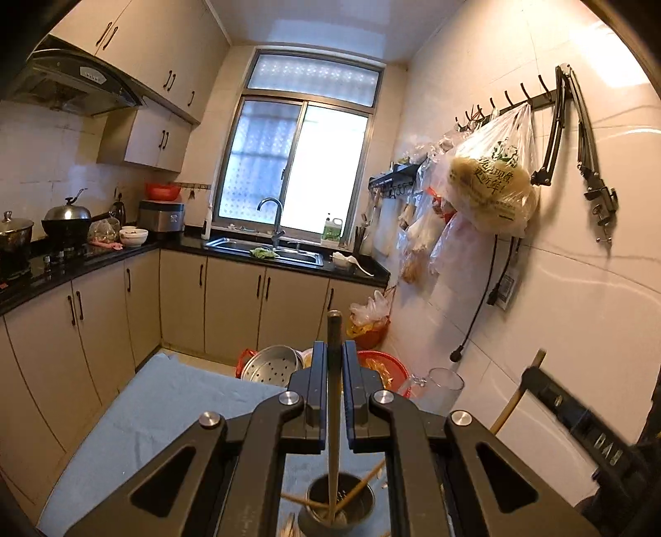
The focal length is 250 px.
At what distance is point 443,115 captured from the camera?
0.969m

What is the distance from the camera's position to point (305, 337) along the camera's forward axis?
1.525 metres

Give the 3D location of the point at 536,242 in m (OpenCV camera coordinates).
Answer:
(0.473, -0.096, 0.434)

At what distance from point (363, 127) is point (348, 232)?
0.911 m

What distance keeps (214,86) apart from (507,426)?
8.651 ft

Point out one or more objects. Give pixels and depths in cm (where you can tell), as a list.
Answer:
- single wooden chopstick (334, 412): 11.6 cm
- dark round holder (340, 511)
- blue cloth (165, 395): 38.5 cm
- clear glass jug (442, 390)

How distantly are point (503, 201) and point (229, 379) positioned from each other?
2.313ft

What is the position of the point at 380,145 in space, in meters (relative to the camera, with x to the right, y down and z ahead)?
(0.400, -1.104, 1.783)

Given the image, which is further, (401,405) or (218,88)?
(218,88)

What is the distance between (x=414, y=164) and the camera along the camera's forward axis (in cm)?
95.5

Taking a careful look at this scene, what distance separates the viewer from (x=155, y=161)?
127.4 cm

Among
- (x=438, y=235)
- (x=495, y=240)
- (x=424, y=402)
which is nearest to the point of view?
(x=424, y=402)

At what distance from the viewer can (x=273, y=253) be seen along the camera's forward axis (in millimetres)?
1498

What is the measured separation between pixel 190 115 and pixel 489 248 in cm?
203.1

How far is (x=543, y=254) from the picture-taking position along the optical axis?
0.413 metres

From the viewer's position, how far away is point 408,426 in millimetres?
64

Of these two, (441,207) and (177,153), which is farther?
(177,153)

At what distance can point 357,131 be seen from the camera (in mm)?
1802
